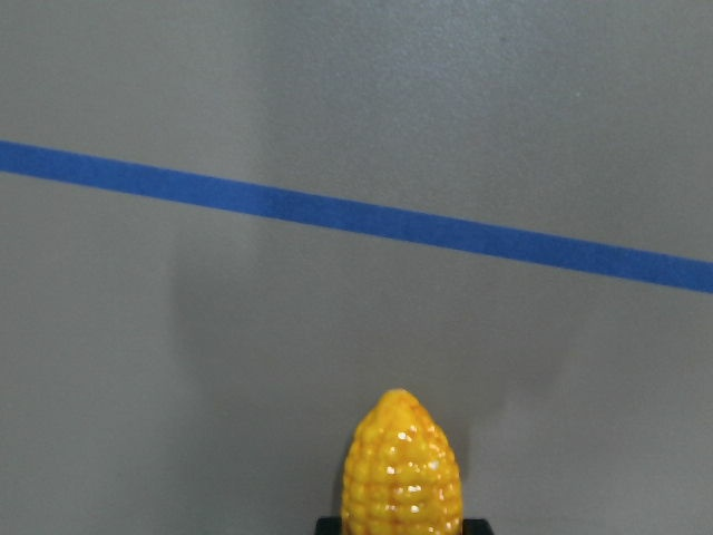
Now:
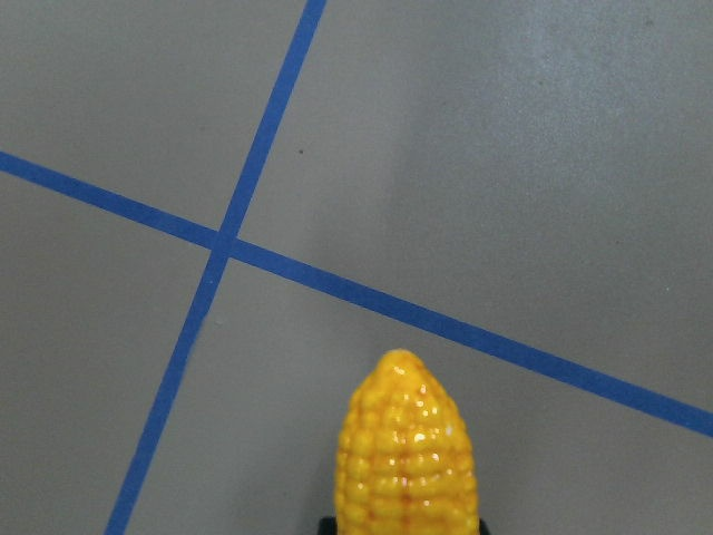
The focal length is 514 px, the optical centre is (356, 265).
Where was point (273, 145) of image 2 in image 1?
out of view
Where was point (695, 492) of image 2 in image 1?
[642, 356]
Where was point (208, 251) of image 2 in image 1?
out of view
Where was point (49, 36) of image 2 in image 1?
out of view
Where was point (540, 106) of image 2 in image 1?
out of view
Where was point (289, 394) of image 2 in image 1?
[91, 342]
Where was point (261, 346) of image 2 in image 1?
[35, 284]
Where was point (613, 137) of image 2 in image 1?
out of view
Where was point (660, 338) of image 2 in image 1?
[576, 165]
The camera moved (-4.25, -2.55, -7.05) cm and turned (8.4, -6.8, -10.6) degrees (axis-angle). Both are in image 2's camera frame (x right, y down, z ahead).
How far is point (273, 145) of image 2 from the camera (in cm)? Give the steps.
Same point in image 1: out of view, so can't triangulate
Estimated depth: about 26.0 cm
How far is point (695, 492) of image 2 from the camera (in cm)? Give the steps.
Same point in image 1: (642, 356)
Lens distortion: small
Corrected for the turn = (642, 356) rotated by (-8.4, 6.8, 10.6) degrees = (712, 512)
Parallax in y = 512 - 492 = 20 px
Pixels from centre = 512 - 265 = 247 px
Depth = (focal length * move down - pixels from centre * move ahead) / parallax = (514 * (-2.55) - 247 * (-7.05)) / 20 = (-1310.7 - (-1741.35)) / 20 = 430.65 / 20 = 21.5 cm
